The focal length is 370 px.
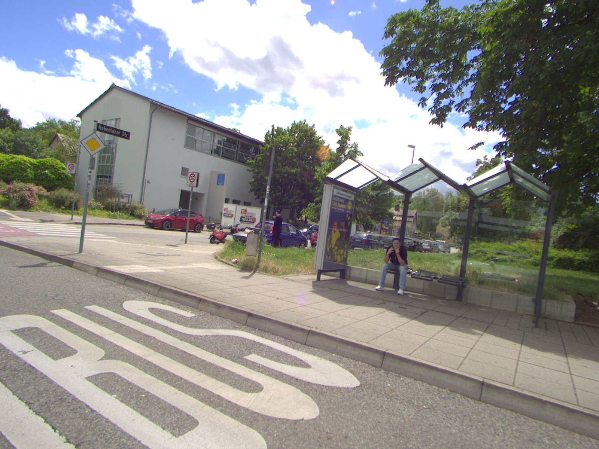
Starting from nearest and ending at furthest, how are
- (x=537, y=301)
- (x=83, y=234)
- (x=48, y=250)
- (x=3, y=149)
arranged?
(x=537, y=301), (x=48, y=250), (x=83, y=234), (x=3, y=149)

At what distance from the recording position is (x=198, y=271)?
8320 mm

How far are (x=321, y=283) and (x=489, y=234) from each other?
92.9 ft

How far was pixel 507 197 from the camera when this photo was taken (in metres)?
13.5

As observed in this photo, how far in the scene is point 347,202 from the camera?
9.66 meters

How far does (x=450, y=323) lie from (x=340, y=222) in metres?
4.02

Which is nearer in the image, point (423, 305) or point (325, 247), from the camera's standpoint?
point (423, 305)

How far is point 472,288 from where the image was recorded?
8383mm

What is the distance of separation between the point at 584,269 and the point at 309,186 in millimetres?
29472

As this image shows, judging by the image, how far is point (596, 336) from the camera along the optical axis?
647 centimetres

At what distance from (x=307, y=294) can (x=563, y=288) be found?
267 inches

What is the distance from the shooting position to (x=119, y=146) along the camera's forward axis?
3954 centimetres

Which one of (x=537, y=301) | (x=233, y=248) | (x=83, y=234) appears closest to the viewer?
(x=537, y=301)

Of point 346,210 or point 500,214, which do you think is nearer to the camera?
point 346,210

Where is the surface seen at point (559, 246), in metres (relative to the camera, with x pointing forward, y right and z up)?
(20.99, 14.76, -1.22)

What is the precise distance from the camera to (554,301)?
25.3 ft

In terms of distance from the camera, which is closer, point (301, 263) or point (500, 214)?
point (301, 263)

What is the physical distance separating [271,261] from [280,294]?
133 inches

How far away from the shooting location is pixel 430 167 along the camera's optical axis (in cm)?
768

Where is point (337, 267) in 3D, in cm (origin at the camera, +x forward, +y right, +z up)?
(958, 97, -107)

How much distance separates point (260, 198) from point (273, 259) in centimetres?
3496

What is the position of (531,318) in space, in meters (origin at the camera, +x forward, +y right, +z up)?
(7.52, 4.74, -1.85)

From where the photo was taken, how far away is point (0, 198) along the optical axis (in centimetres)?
2299
